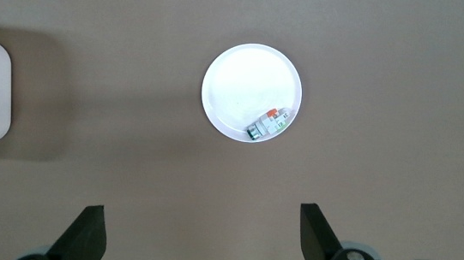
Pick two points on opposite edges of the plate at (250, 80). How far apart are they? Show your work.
True size ≈ 18.5 cm
Edge pixels: (201, 93), (301, 93)
Apparent size = 301 − 201 = 100 px
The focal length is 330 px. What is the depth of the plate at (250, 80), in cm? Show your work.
Distance from the camera = focal length × true size ÷ apparent size = 330 × 18.5 ÷ 100 = 61.0 cm
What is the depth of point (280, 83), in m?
0.623
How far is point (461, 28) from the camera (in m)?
0.608
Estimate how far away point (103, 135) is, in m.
0.648
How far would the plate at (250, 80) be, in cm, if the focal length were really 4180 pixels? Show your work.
Distance from the camera = focal length × true size ÷ apparent size = 4180 × 18.5 ÷ 100 = 773.3 cm
